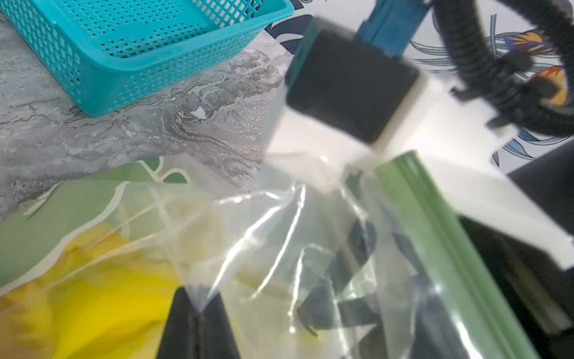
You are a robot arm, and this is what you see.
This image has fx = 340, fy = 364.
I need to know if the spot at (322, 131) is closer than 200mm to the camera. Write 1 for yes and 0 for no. 1
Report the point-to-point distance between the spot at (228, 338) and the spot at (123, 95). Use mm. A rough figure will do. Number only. 282
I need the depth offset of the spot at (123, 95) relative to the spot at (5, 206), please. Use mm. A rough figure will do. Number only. 74
